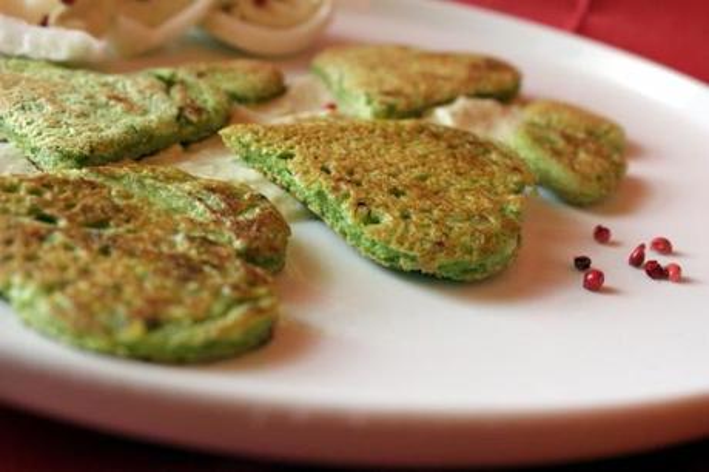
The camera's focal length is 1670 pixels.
- For this image, determine the depth of the green pancake at (x=399, y=188). Report lengths in m. A rough figure will do.
- ~0.39 metres.
- Please tell me the depth of the spot at (x=305, y=23) as seen from the camera. Report lengths in m. A rough figure will do.
- ~0.50 metres.
- If I'm looking through this camera, how far away is the spot at (x=427, y=247)? Report lengths in m. A rough figure will do.
- ~0.37 metres.
- Okay, the spot at (x=683, y=320) versus the spot at (x=16, y=391): which one's closer to the camera?
- The spot at (x=16, y=391).
- Please give distance of the spot at (x=683, y=320) from the green pancake at (x=399, y=188). Report lengths in m. A rough figure will do.
- ~0.07 metres.
